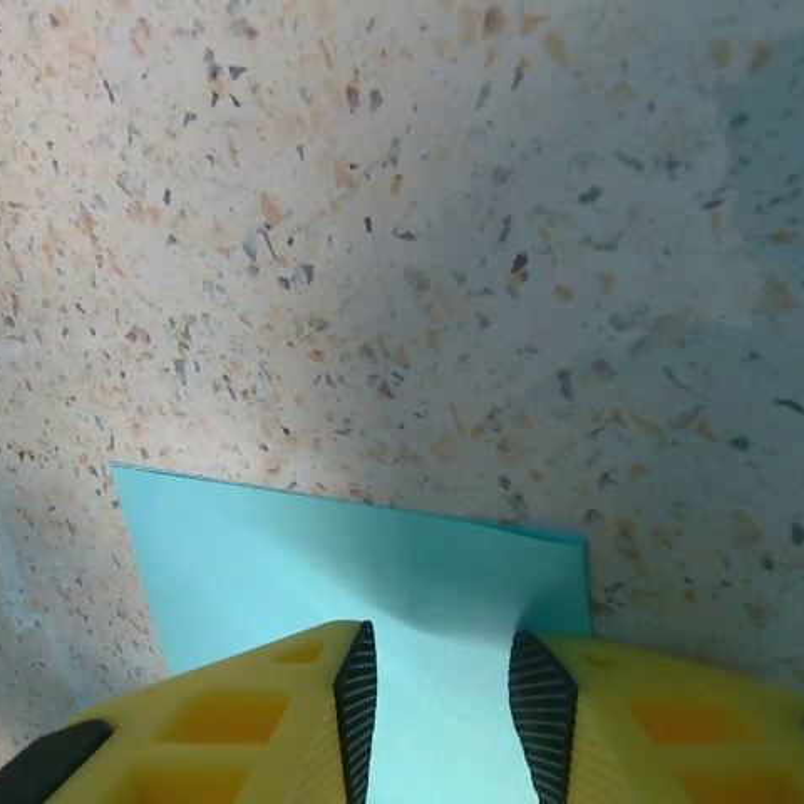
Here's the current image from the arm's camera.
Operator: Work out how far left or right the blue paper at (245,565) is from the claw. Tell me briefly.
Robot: Something like 3.7 cm to the left.
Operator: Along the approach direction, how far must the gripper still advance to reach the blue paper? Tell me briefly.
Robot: Still 2.3 cm.
